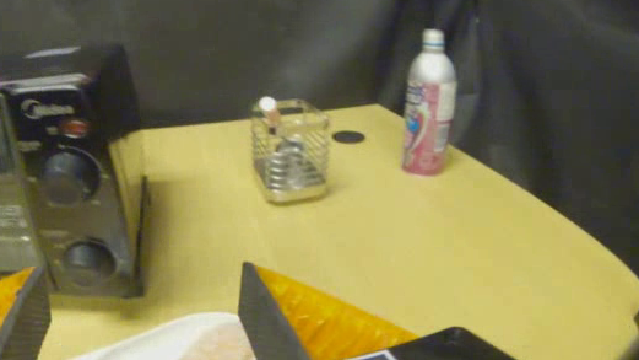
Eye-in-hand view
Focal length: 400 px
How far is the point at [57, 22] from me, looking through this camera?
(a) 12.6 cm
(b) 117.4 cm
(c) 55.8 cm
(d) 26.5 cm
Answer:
c
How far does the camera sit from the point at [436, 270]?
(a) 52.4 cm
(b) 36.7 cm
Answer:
b
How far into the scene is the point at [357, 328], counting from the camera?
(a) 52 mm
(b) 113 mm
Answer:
b
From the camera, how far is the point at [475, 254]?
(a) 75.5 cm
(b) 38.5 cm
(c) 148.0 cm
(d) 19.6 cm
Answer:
b
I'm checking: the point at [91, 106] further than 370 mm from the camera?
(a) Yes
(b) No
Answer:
b
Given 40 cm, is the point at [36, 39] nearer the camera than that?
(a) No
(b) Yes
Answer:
a
